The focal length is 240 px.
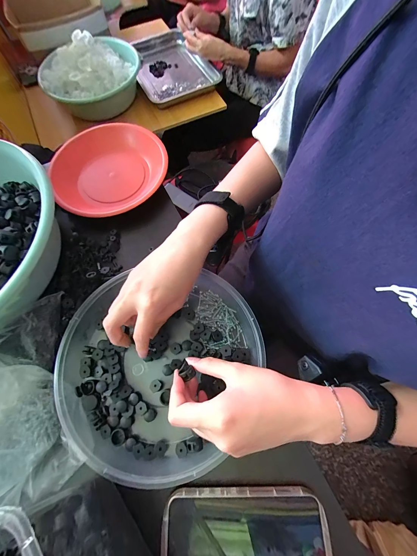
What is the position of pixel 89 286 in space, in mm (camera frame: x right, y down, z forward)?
(-171, 13, 338)

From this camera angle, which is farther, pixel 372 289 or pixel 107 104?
pixel 107 104

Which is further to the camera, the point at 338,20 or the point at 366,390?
the point at 366,390

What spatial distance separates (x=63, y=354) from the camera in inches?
10.90

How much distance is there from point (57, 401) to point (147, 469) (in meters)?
0.121

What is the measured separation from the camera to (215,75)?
828mm

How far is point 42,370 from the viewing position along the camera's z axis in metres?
0.288

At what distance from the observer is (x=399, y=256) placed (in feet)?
0.512

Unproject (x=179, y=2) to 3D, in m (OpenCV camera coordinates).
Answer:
(-0.157, -1.471, 1.261)

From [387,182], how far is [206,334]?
0.228 meters

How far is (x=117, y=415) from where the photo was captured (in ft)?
0.882

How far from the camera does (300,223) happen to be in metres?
0.211

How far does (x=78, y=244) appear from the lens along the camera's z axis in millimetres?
364

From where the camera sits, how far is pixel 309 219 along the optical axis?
202mm

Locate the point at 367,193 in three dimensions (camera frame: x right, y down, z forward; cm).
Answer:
(11.2, -5.9, 16.5)

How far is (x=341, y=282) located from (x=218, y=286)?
0.150 meters

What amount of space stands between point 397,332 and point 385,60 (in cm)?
17.7

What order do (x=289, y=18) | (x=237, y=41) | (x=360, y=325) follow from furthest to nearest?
1. (x=237, y=41)
2. (x=289, y=18)
3. (x=360, y=325)

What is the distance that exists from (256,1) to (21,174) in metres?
0.928

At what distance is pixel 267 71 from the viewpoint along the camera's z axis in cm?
84.6

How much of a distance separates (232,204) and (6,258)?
0.874 ft

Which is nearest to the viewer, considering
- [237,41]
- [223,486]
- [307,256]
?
[307,256]

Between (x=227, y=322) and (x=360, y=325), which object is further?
(x=227, y=322)
